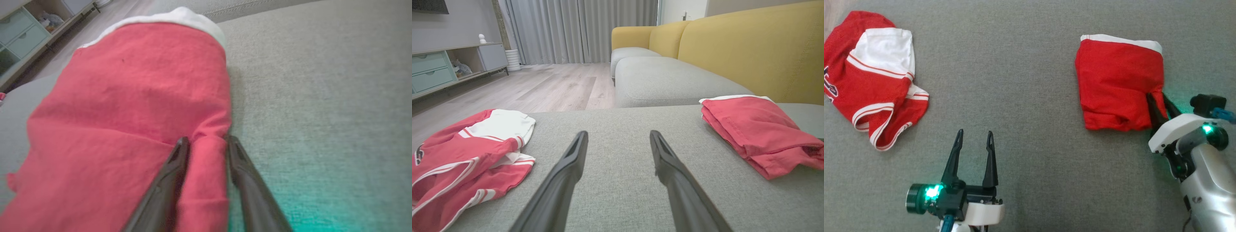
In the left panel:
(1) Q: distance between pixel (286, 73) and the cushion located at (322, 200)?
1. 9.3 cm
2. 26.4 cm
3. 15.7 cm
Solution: 1
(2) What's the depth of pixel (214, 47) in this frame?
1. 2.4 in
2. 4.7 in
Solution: 2
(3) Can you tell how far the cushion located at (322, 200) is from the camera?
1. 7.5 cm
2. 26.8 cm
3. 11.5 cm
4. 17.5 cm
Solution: 1
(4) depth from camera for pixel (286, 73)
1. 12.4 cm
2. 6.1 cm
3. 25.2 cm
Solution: 1
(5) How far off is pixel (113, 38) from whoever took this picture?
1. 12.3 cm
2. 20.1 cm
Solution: 1
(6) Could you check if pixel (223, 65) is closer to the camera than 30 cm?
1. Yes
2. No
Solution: 1
